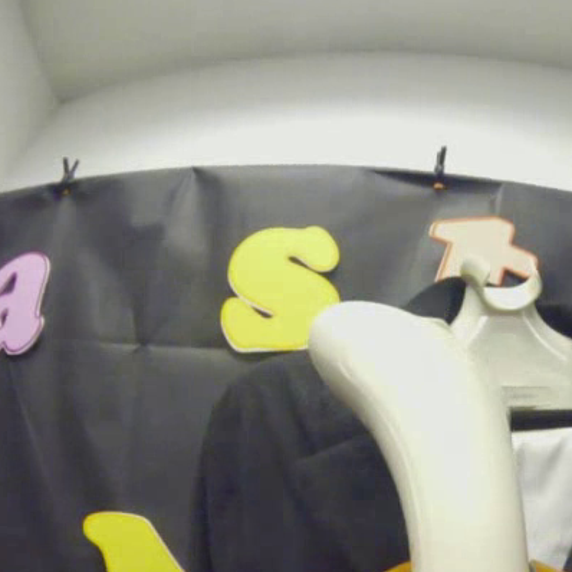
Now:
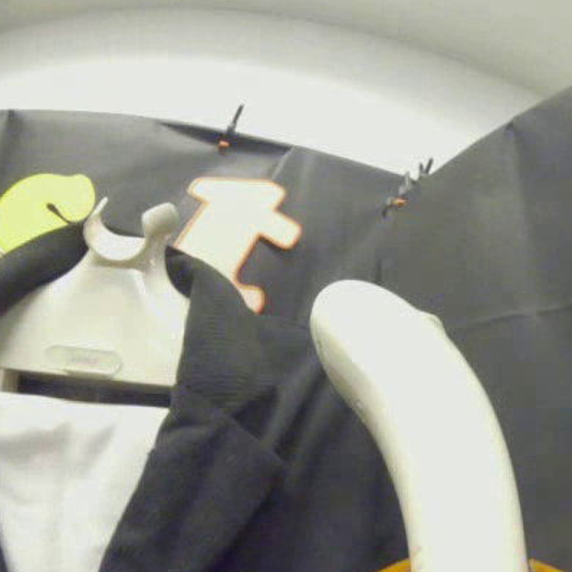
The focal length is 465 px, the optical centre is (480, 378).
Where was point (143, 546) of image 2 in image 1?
out of view
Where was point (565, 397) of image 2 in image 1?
out of view
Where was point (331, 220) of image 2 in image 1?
[556, 248]
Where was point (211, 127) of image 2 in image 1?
[420, 170]
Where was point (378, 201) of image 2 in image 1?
out of view
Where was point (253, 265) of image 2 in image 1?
hidden
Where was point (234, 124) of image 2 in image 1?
[441, 165]
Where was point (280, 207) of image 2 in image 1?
[514, 241]
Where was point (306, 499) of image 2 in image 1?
out of view
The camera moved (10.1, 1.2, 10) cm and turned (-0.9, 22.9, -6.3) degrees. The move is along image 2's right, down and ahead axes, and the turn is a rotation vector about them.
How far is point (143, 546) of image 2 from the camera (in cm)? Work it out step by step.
Same point in image 1: out of view, so can't triangulate
Depth ≈ 13.4 cm
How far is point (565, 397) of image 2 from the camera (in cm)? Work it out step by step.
Same point in image 1: out of view, so can't triangulate
Depth ≈ 40.9 cm
